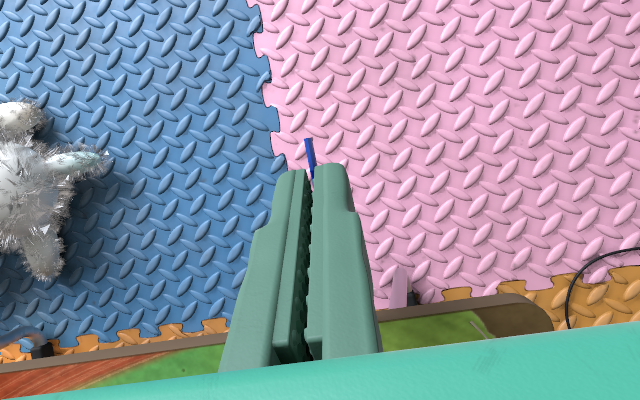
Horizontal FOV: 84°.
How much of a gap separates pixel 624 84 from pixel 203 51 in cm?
51.5

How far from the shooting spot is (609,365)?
3.9cm

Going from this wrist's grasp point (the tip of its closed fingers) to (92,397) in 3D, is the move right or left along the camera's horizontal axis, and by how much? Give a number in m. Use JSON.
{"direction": "left", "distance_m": 0.032}

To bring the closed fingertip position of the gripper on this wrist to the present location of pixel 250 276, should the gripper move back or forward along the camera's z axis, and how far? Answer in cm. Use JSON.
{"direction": "back", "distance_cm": 6.2}

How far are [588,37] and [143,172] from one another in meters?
0.58

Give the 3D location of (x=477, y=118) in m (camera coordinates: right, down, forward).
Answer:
(0.192, -0.100, 0.431)

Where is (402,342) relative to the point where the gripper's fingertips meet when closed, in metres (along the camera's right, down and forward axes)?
(0.036, 0.073, 0.003)

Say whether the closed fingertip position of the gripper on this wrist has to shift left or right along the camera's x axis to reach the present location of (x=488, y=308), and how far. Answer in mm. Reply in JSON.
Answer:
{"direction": "right", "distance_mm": 69}

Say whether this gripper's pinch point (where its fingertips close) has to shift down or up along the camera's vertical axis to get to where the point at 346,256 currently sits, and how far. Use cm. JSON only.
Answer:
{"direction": "down", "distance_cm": 2.6}

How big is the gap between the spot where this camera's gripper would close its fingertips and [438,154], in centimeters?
32.9

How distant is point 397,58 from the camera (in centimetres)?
43.9

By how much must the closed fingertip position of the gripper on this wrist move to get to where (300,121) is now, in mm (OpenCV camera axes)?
(-24, -88, 309)

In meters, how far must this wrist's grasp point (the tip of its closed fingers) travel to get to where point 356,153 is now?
0.31

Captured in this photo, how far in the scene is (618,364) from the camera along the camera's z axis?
3.9 cm

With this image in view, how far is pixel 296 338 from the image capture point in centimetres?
7.0

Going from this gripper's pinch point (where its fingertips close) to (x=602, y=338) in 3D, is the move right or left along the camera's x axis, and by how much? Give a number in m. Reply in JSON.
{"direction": "right", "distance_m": 0.035}

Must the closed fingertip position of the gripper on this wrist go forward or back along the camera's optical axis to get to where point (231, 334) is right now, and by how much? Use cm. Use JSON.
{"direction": "back", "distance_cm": 7.5}

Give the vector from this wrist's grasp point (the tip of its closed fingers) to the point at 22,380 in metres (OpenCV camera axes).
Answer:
(-0.144, 0.101, 0.027)

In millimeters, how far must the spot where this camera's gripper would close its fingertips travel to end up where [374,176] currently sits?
313

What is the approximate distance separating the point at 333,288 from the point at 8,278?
65.4cm
